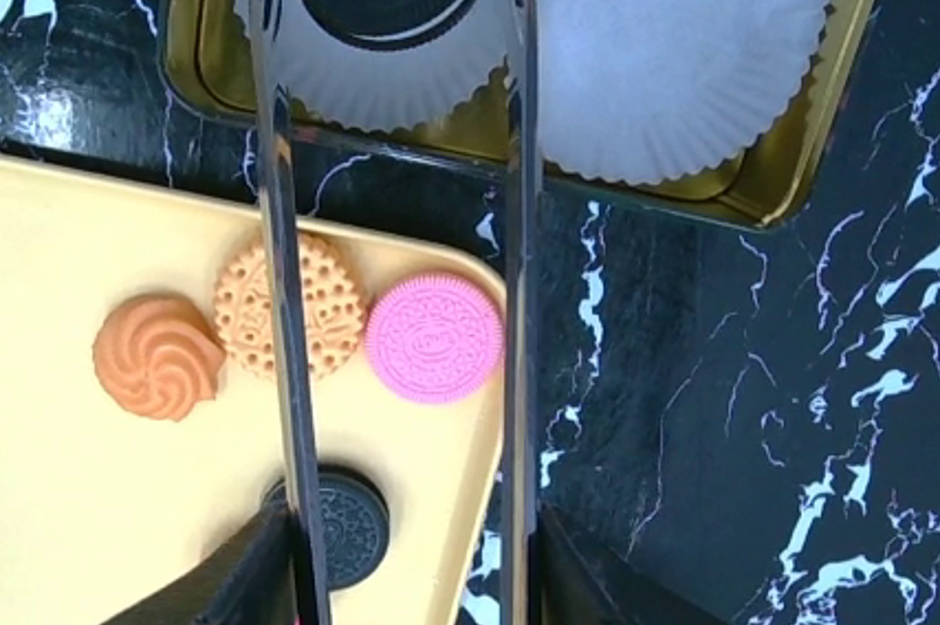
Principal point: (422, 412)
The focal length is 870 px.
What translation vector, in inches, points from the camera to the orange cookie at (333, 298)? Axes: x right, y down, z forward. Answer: (-1.1, -1.4, 10.5)
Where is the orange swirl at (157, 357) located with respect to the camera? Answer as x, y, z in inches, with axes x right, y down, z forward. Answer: (-3.3, -0.7, 10.6)
